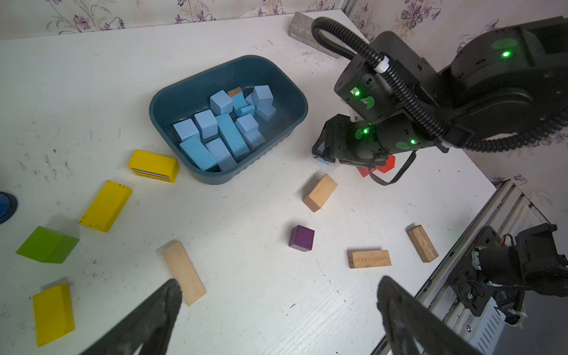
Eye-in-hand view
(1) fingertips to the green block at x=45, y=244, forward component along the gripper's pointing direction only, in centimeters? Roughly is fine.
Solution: 10 cm.
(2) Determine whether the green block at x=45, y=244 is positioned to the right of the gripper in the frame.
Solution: Nope.
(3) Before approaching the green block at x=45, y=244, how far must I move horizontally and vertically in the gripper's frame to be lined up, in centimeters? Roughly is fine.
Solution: Left 26 cm, down 8 cm.
